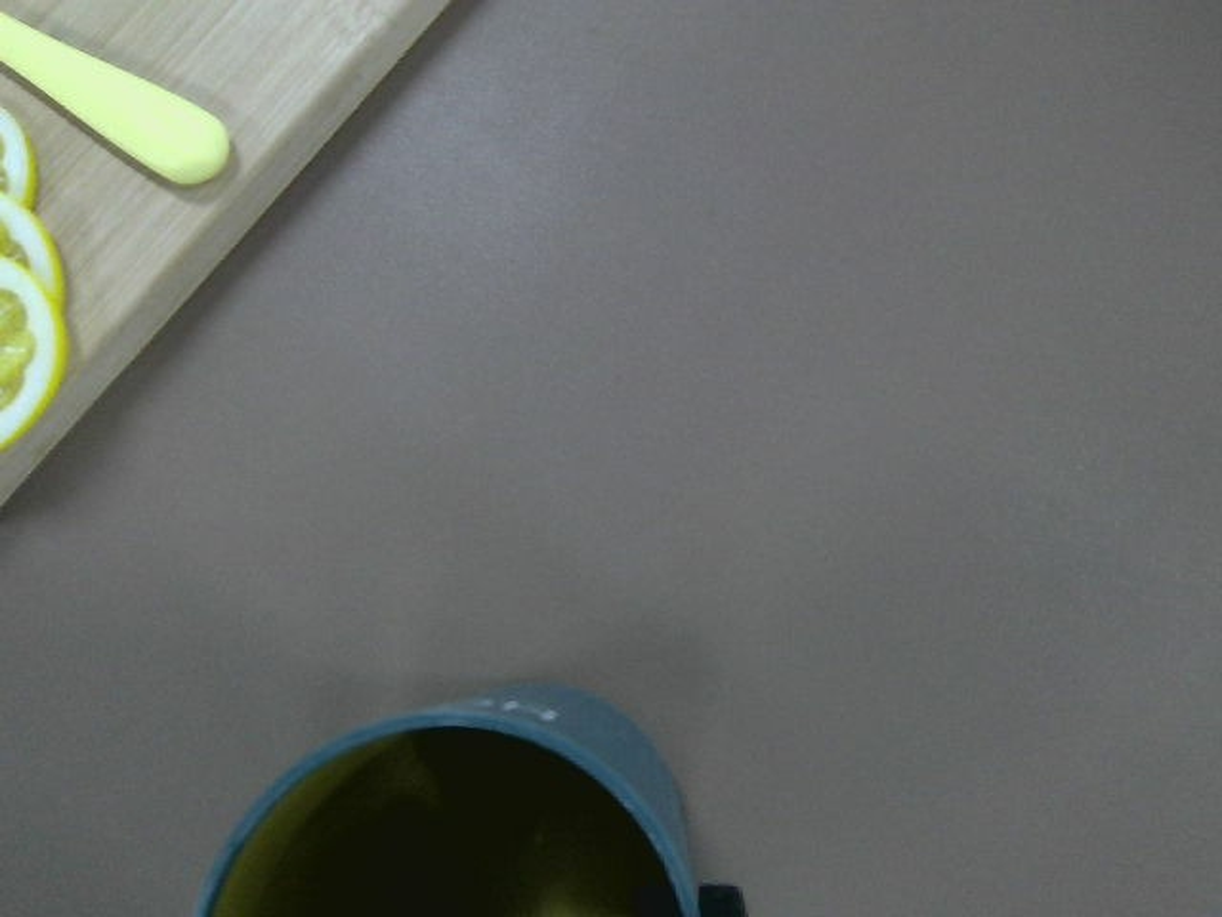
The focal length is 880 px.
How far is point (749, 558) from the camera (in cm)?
24.5
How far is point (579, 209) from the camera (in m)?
0.263
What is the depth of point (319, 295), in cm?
26.3
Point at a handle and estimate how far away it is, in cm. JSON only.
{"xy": [149, 123], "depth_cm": 24.6}
